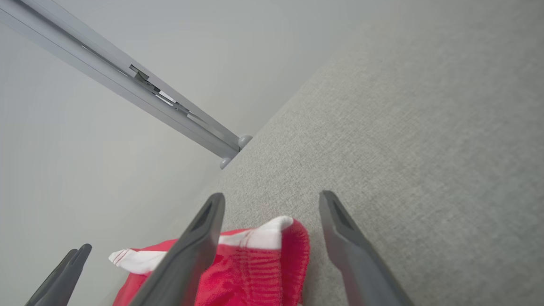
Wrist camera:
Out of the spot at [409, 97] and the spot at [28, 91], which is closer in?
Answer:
The spot at [409, 97].
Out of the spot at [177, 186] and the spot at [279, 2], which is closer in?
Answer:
The spot at [279, 2].
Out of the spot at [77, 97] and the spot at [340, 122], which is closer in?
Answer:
The spot at [340, 122].
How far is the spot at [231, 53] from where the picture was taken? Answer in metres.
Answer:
About 0.473 m.
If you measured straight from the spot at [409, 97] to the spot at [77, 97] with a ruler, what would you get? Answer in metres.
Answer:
About 0.553 m.
